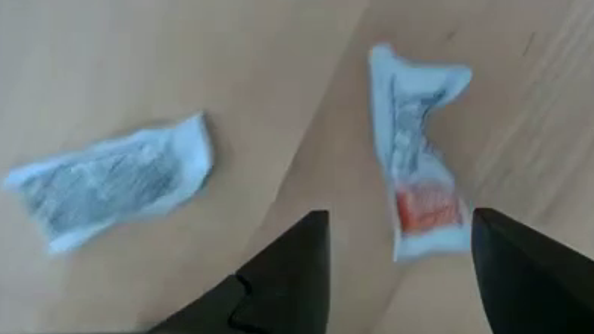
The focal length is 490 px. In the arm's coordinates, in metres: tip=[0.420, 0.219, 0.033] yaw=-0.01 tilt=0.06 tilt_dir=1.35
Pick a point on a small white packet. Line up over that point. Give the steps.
Small white packet: at (414, 88)
Going straight down, the gripper lands at: (388, 178)
Offset right in the image ≈ 0.006 m
Offset up in the image ≈ 0.026 m
Image right, in the arm's axes = (cos(yaw), sin(yaw)) = (cos(-0.01), sin(-0.01)) = (1.000, -0.010)
Image up, in the arm's axes = (-sin(yaw), cos(yaw)) = (0.010, 1.000)
Move = offset right × image right + offset up × image up = 0.006 × (1.000, -0.010) + 0.026 × (0.010, 1.000) = (0.006, 0.026) m
Goal = tip + move = (0.420, 0.219) + (0.006, 0.026) = (0.426, 0.245) m
Distance to move = √(0.006² + 0.026²) = 0.027 m
Already lined up (within 0.02 m)? 0.027 ≥ 0.02, so no
